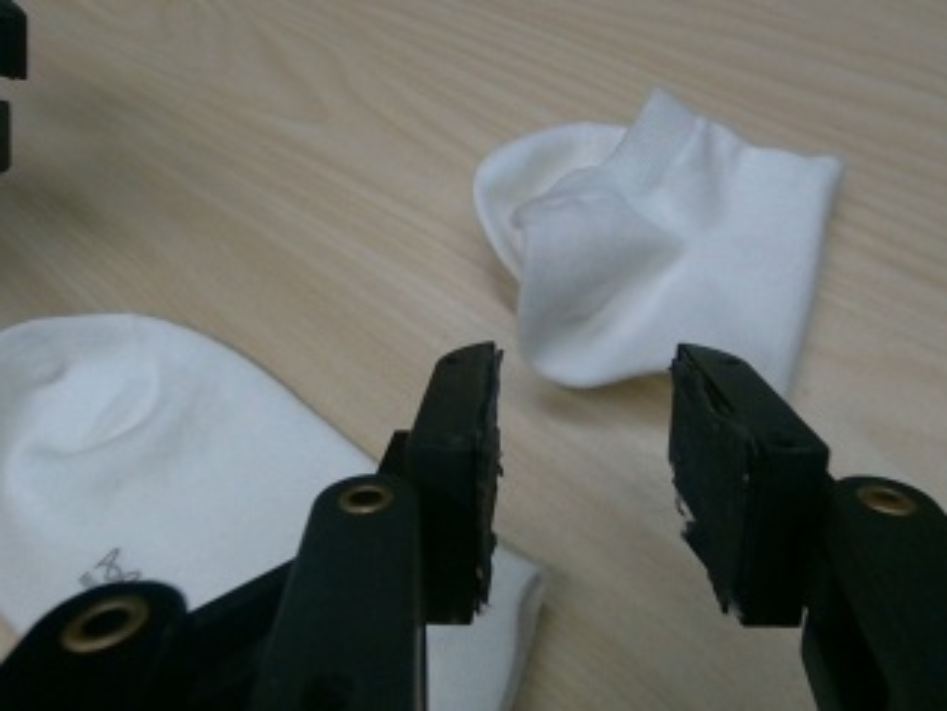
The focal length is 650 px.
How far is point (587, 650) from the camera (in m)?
0.141
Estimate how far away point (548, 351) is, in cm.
15.9
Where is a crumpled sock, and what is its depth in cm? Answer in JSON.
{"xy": [658, 253], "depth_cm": 17.0}
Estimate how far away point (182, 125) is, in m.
0.238
